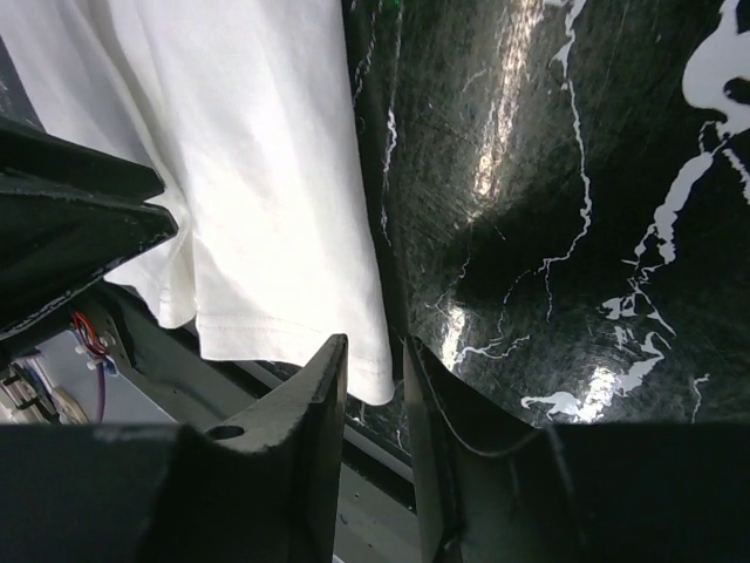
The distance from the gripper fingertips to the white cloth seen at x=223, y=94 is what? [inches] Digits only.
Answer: 3.9
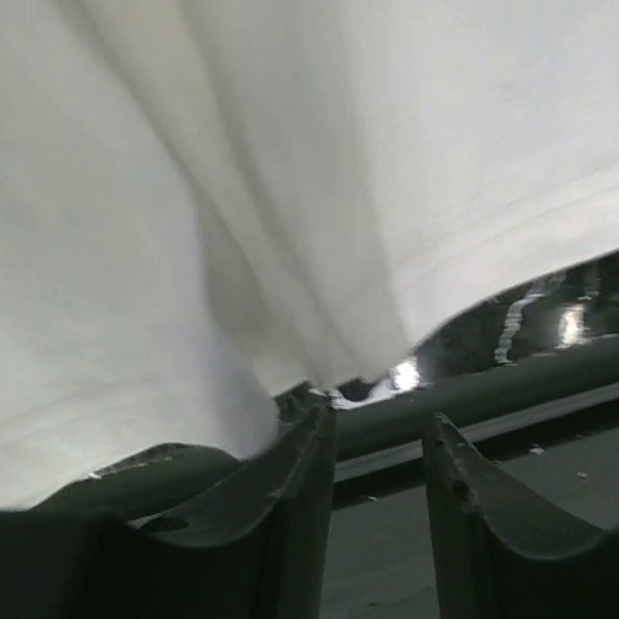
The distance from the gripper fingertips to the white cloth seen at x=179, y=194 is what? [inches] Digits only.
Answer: 2.9
